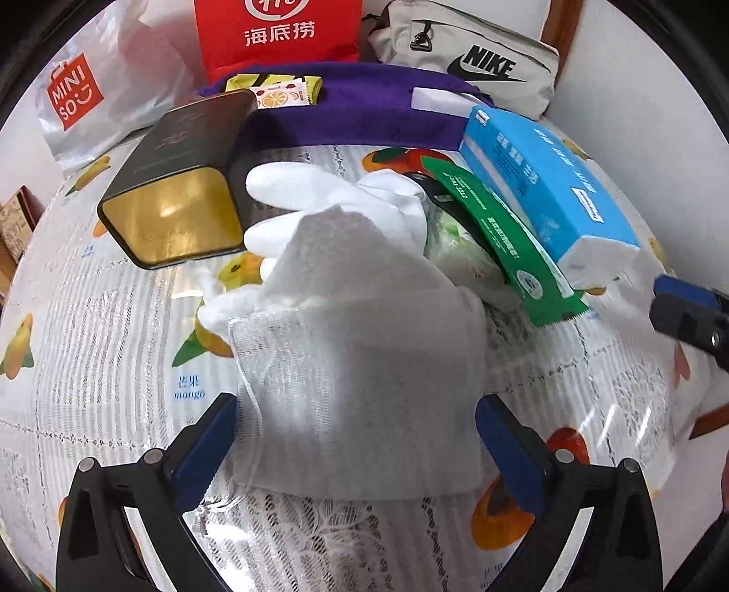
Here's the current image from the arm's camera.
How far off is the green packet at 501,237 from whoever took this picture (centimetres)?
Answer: 12.7
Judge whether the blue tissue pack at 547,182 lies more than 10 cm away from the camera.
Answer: yes
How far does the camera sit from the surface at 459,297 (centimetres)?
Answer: 11.7
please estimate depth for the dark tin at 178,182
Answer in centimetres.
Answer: 9.6
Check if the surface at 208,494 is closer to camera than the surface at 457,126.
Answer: yes
